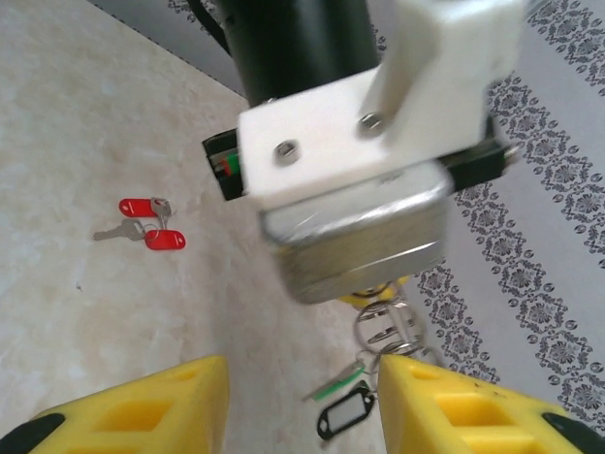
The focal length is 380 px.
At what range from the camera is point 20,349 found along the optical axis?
0.265 m

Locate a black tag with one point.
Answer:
[346,415]

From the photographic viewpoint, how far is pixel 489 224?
665 mm

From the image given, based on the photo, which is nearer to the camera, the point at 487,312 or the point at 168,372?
the point at 168,372

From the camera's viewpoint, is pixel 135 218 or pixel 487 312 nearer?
pixel 135 218

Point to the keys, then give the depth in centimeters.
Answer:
(166, 239), 40.5 centimeters

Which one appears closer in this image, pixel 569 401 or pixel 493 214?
pixel 569 401

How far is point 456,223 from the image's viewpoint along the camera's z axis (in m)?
0.708

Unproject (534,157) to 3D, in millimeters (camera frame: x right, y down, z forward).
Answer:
(394, -118, 643)

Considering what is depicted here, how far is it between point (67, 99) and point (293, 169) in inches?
17.10

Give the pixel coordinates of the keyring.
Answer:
(385, 323)

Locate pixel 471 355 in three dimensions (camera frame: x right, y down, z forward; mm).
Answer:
(279, 212, 623)

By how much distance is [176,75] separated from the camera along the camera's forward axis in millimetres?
591

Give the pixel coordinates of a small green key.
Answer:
(336, 386)

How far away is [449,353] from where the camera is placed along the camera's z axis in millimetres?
649

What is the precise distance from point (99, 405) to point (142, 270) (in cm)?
32.3

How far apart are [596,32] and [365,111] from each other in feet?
2.546

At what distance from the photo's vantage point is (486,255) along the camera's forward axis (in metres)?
0.654

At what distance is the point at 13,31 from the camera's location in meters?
0.409

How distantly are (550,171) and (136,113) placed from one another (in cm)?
63.4

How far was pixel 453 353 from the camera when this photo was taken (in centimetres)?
64.4
